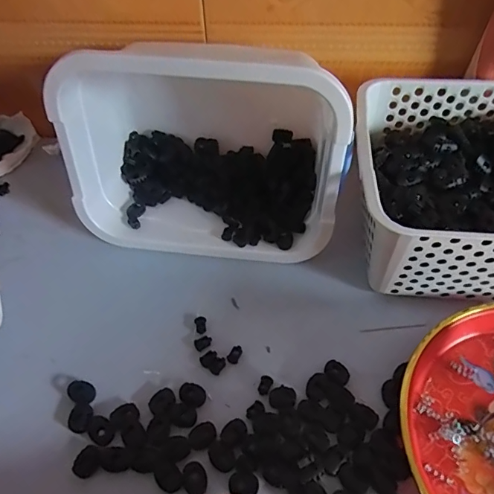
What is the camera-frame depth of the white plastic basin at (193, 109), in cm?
41.1
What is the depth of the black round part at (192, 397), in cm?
35.3
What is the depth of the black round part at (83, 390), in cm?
35.3
